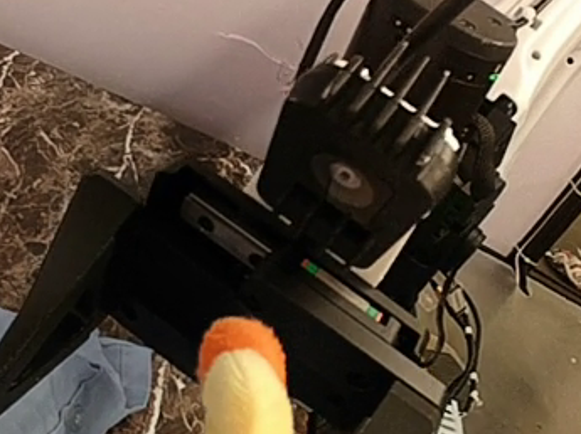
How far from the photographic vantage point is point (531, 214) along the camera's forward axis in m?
0.774

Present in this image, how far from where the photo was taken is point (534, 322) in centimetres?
71.4

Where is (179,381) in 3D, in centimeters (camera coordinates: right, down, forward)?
(-7.7, 11.5, 38.8)

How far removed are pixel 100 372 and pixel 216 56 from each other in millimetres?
504

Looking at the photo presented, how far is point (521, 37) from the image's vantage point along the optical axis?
0.294m

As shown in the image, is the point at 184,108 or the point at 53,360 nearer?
the point at 53,360

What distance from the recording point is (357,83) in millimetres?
113

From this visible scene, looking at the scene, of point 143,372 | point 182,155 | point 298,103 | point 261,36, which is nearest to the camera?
point 298,103

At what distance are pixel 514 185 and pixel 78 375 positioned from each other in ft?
2.148

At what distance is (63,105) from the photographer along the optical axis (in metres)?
0.582

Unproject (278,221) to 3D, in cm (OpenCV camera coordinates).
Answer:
(-0.4, 0.1, 17.5)

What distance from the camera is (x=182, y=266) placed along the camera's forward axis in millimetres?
178

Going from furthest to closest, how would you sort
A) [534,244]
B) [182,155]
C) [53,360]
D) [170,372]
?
[534,244], [182,155], [170,372], [53,360]

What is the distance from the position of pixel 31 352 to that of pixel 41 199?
1.155ft

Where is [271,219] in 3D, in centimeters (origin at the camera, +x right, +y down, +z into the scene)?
(-0.6, 0.1, 17.6)

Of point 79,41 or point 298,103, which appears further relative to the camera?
point 79,41

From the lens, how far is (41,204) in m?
0.452

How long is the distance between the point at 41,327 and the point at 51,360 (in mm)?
27

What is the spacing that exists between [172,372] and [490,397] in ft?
1.094

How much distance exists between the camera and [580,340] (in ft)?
2.447

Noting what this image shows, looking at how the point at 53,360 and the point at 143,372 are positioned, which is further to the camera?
the point at 143,372

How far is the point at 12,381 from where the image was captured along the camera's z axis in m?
0.140

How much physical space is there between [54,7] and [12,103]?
203mm
